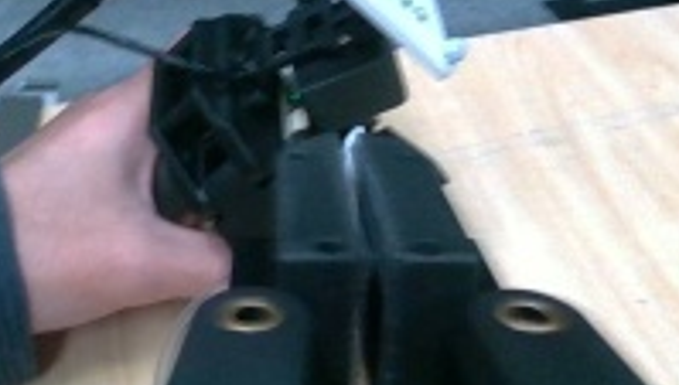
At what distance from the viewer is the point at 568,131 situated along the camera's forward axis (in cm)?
37.5

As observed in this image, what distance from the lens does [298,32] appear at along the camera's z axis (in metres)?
0.208

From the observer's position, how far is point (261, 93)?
209mm

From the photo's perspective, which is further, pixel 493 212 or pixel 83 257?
pixel 493 212

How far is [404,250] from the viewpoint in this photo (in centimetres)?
8.1

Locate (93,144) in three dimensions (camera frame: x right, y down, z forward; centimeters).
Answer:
(-7.8, -1.5, 23.0)

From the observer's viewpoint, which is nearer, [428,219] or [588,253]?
[428,219]

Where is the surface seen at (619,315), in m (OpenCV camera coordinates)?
(0.109, 0.048, 0.304)

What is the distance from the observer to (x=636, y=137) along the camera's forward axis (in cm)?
37.6

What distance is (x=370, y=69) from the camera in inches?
7.98

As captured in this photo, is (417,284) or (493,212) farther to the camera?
(493,212)

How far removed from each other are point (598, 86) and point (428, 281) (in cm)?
35.0

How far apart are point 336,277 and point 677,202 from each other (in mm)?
309

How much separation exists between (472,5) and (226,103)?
1061 mm

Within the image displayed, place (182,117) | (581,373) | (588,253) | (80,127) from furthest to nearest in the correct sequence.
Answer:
(588,253)
(80,127)
(182,117)
(581,373)

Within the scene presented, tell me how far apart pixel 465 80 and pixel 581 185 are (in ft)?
0.273

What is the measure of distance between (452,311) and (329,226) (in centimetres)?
1.7

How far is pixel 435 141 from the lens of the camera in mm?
358

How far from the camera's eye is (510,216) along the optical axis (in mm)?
333

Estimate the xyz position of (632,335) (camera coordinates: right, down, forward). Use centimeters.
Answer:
(11.2, 5.5, 29.8)

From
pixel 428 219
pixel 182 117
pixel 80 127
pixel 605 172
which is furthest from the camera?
pixel 605 172

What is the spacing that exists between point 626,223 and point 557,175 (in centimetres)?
3.6

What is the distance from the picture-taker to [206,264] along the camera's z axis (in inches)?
9.16
